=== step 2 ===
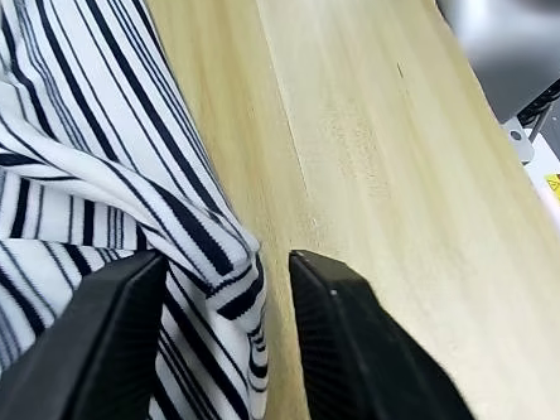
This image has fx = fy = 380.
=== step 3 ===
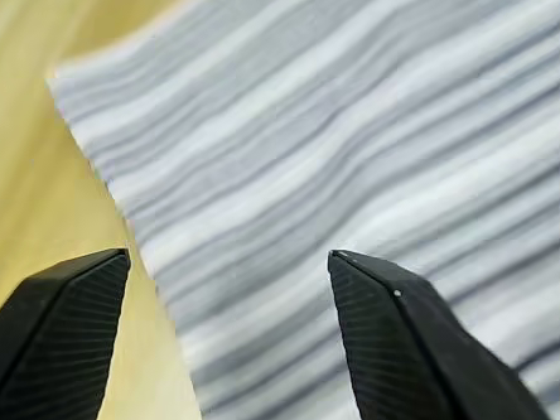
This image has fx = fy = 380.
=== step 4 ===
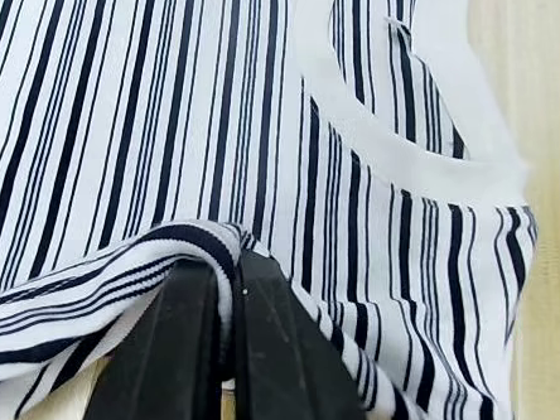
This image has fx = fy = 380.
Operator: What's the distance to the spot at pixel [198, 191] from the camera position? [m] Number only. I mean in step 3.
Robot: 0.149
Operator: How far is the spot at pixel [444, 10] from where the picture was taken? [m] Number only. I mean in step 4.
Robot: 0.188
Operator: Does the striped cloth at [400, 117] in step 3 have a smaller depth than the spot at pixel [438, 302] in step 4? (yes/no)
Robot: No.
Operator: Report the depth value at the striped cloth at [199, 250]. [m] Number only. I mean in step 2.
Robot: 0.106
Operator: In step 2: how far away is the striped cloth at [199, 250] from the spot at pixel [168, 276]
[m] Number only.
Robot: 0.012
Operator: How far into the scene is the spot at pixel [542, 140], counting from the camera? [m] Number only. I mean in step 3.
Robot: 0.145
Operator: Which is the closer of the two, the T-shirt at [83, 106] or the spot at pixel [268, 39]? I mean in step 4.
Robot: T-shirt at [83, 106]
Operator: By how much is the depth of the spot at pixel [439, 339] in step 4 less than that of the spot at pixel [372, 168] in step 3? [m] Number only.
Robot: 0.023
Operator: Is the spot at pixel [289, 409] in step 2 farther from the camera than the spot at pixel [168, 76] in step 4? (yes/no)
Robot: No.
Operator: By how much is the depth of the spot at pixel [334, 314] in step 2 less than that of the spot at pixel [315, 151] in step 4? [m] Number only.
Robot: 0.079
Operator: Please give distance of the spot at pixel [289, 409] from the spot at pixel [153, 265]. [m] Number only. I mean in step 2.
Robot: 0.058
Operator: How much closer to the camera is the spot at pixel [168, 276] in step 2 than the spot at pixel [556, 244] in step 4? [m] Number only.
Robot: 0.056
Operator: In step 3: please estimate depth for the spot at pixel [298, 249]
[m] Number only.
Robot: 0.139
